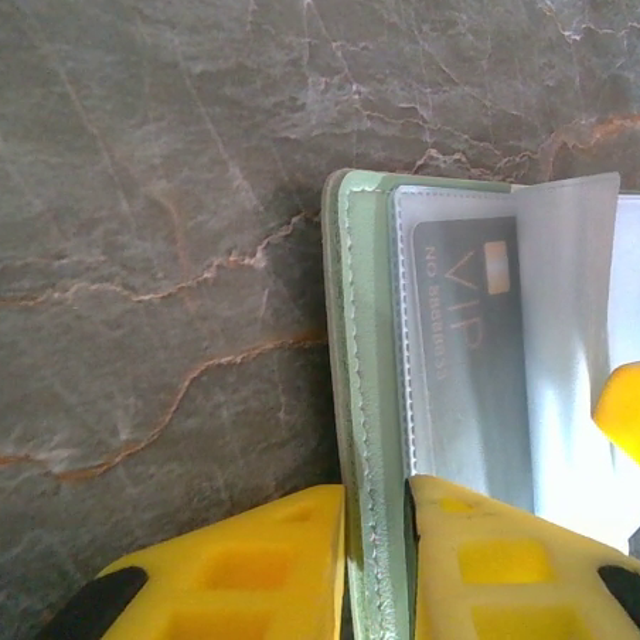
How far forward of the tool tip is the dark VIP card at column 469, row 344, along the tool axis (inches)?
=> 1.0 inches
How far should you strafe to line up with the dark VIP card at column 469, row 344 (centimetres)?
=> Right: 1.8 centimetres
